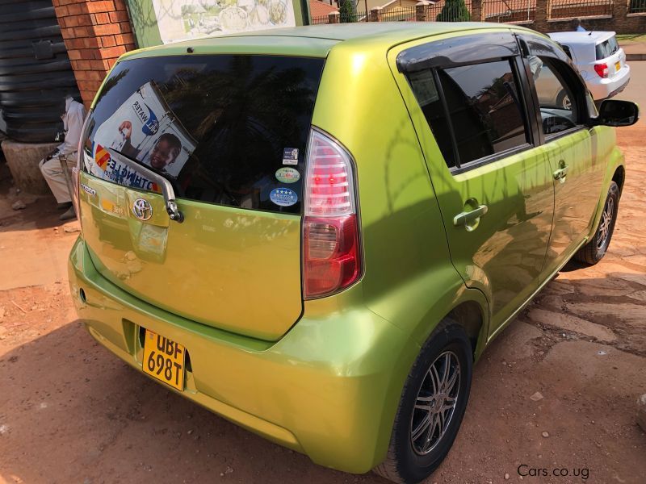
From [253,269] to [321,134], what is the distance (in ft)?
1.65

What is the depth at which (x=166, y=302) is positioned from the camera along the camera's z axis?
2.08 metres

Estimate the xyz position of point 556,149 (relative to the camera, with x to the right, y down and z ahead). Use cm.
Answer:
(125, -49, 284)

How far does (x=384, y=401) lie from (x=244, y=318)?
22.0 inches

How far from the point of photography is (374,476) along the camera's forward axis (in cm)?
232

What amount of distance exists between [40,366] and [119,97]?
182 centimetres

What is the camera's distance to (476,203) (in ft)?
7.13

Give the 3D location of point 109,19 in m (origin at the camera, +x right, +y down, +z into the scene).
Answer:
(-1.98, -2.06, 4.93)

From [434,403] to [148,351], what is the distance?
1190 mm

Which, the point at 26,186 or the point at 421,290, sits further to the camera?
the point at 26,186

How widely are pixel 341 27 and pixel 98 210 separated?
1.36 metres

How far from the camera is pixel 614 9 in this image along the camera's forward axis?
23.2 meters

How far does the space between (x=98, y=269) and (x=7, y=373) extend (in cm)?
128

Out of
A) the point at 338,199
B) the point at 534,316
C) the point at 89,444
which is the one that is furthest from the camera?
the point at 534,316

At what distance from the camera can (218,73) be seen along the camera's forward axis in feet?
6.52

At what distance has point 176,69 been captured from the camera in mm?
2123

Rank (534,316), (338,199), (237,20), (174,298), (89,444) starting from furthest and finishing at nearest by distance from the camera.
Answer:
(237,20)
(534,316)
(89,444)
(174,298)
(338,199)

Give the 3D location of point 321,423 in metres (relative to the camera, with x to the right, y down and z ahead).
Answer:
(0.00, 0.59, 1.73)

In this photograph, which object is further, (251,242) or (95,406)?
(95,406)

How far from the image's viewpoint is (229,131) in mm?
1894

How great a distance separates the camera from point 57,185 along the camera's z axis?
577cm

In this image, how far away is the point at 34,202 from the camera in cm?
630
